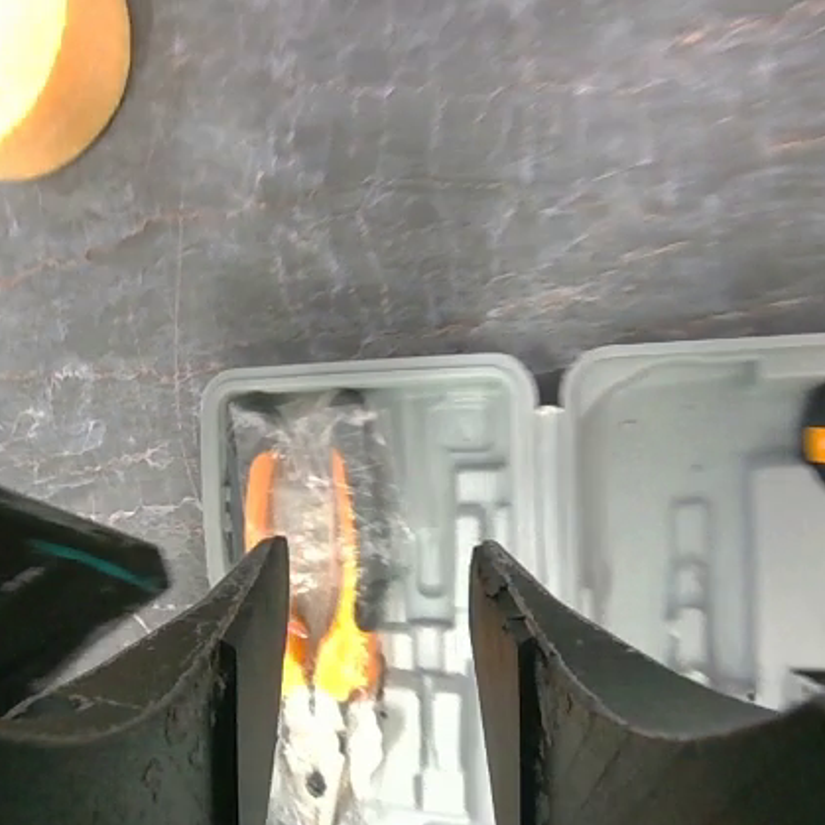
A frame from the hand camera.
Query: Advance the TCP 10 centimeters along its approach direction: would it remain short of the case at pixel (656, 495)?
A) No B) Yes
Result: A)
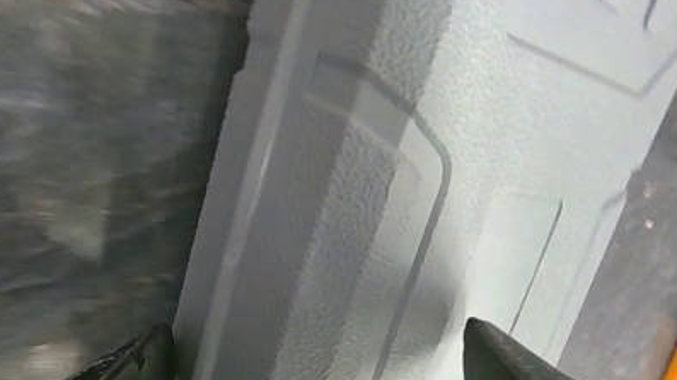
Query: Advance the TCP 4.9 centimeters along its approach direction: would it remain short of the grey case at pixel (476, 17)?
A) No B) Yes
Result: A)
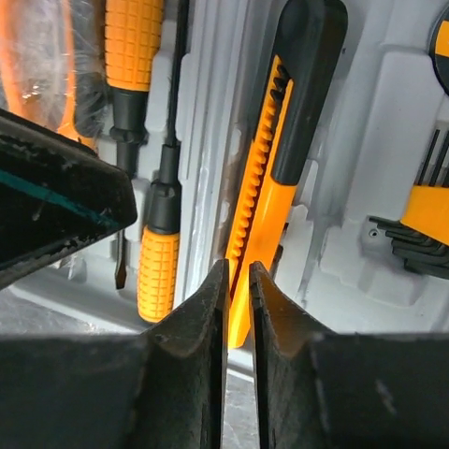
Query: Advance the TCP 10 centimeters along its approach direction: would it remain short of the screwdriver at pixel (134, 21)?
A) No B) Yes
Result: A)
